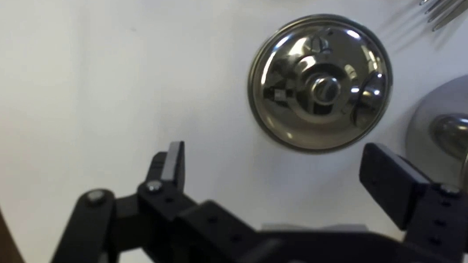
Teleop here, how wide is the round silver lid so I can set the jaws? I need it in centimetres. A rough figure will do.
It measures about 9 cm.
